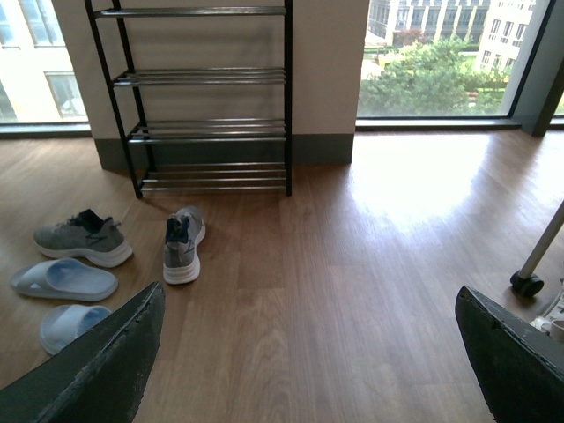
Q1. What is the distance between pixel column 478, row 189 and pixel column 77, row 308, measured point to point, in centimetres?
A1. 124.9cm

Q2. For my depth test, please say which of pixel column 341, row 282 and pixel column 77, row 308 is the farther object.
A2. Pixel column 341, row 282

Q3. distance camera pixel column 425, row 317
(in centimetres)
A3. 74.2cm

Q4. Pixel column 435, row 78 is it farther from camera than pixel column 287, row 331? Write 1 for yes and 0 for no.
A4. 1

